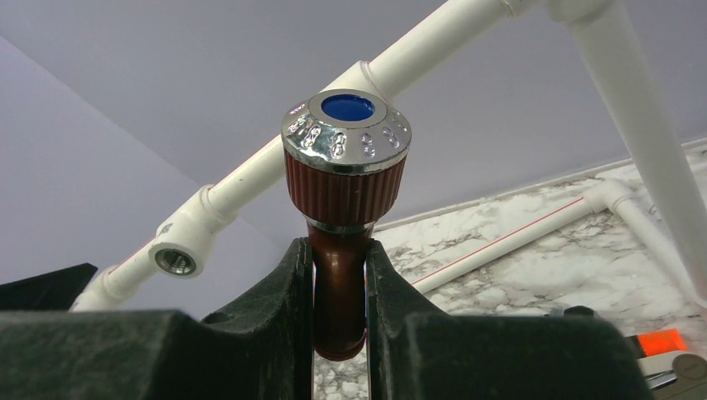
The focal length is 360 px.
<question>please estimate depth for the spot at (x=204, y=108)
(Unit: cm)</question>
<answer>70.4 cm, roughly.</answer>
<question>Compared with the spot at (x=127, y=41), is the spot at (x=179, y=200) closer to the camera? (yes/no)</question>
<answer>No.</answer>
<question>hey which is further back, the spot at (x=121, y=315) or the spot at (x=499, y=287)</question>
<answer>The spot at (x=499, y=287), it's more distant.</answer>
<question>Which is nearer in depth, the spot at (x=493, y=129) or the spot at (x=681, y=154)?</question>
<answer>The closer one is the spot at (x=681, y=154).</answer>
<question>So how far is the spot at (x=121, y=315) from the spot at (x=179, y=200)? (Unit: cm)</question>
<answer>That's roughly 95.3 cm.</answer>
<question>How distant is the spot at (x=499, y=287) from the spot at (x=127, y=41)? (Unit: cm)</question>
<answer>I get 73.5 cm.</answer>
